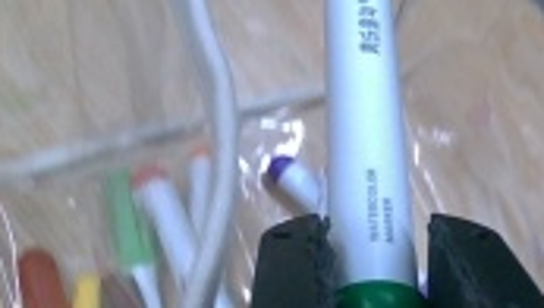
Prompt: Work out how far the green marker near 372,256 is from point 297,281. Give it in metres. Number only.
Response: 0.023

Prompt: camera to the green marker near 372,256 longer than camera to point 517,105? Return a boolean.
Response: False

Prompt: which of point 485,114 and point 111,199 does the camera see from farther away
Response: point 485,114

Prompt: Check whether the distance from the camera to point 303,61 exceeds 0.2 m. Return a boolean.
Response: True

Prompt: What is the depth value of point 297,281 in metres? Number only.
Response: 0.087

Prompt: How far into the scene is point 70,89, counting from the camera in metres? Number only.
Response: 0.332

